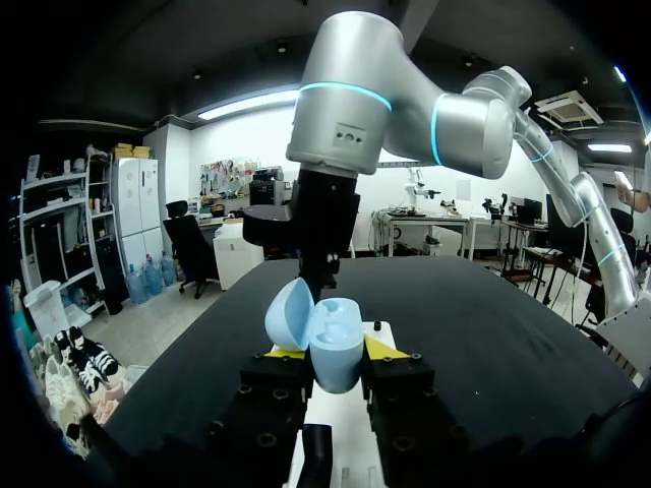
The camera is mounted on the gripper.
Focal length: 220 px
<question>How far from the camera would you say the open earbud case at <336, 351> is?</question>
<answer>Roughly 9 centimetres.</answer>
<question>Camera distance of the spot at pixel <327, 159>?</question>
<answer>Roughly 17 centimetres.</answer>
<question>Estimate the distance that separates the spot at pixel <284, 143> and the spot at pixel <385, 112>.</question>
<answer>Roughly 319 centimetres.</answer>
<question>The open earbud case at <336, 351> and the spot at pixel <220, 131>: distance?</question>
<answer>Roughly 399 centimetres.</answer>
